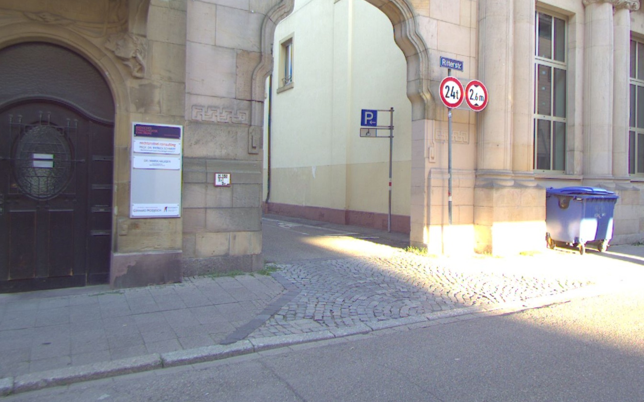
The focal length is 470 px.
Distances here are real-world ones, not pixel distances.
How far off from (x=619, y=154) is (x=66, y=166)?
12.0 m

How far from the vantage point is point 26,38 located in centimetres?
584

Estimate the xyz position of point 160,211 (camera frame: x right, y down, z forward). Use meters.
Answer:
(-2.15, 0.13, 6.39)

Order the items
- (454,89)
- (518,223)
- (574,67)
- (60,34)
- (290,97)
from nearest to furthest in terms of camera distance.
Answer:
(60,34) → (454,89) → (518,223) → (574,67) → (290,97)

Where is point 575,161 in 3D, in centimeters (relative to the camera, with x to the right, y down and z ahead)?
(622, -93, 1142)

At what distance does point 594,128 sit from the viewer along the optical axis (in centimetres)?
1115

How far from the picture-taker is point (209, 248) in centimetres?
706

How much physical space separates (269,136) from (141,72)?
42.1ft

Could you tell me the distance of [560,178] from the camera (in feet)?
36.4

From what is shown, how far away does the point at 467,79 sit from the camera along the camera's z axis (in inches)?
360

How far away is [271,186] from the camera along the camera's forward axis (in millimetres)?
18799

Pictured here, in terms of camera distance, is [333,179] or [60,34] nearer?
[60,34]

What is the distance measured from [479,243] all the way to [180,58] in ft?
21.1

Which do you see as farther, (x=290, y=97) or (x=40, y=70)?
(x=290, y=97)

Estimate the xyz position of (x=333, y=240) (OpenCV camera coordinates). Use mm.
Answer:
(254, 802, 10110)

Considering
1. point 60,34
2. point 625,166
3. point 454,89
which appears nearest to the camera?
point 60,34

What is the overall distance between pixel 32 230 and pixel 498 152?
26.3 ft

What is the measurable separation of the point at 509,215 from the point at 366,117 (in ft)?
13.8

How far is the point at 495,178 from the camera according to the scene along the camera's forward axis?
365 inches

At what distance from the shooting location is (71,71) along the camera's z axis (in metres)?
11.0

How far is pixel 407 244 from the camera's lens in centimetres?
940

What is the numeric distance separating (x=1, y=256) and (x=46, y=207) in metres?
0.73

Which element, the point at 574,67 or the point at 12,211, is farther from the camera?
the point at 574,67
